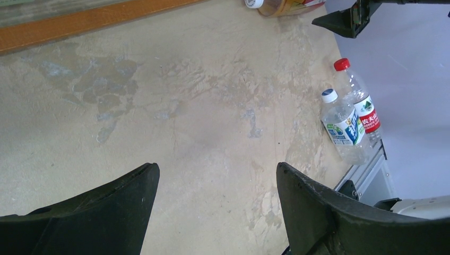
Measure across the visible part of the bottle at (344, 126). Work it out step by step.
True span ≈ 7.1 cm
Edge pixels: (329, 134), (359, 119)
Apparent span = √((359 − 329)² + (134 − 119)²) = 34 px
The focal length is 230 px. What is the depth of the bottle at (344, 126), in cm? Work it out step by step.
Depth = focal length × true span ÷ apparent span = 230 × 7.1 ÷ 34 = 48.0 cm
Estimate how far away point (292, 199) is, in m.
0.113
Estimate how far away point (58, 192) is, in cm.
26.1
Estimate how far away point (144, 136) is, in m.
0.315
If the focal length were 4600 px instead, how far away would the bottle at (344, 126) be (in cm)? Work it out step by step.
Depth = focal length × true span ÷ apparent span = 4600 × 7.1 ÷ 34 = 960.6 cm
